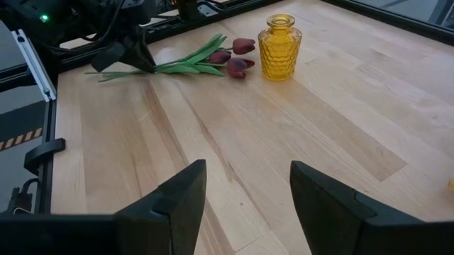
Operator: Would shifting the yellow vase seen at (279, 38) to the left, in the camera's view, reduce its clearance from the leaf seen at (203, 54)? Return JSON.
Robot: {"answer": "yes"}
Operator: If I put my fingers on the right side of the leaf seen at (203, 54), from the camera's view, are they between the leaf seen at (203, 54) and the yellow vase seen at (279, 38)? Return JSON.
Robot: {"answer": "yes"}
